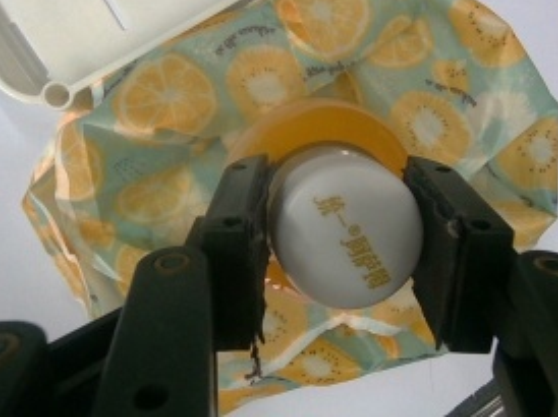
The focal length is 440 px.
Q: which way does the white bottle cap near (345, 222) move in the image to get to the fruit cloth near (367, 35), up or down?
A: Up
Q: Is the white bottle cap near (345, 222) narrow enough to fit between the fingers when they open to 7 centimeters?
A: Yes
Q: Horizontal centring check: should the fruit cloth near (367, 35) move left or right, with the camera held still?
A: Left
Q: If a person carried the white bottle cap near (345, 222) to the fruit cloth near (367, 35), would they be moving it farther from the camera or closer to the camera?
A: Farther
